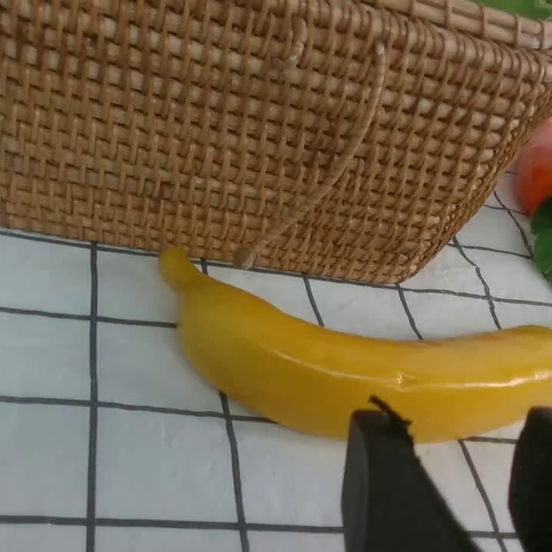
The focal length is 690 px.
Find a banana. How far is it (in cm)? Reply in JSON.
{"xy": [368, 376], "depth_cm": 22.8}
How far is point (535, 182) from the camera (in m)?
0.394
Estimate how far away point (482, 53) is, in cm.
22.7
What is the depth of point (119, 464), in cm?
22.2
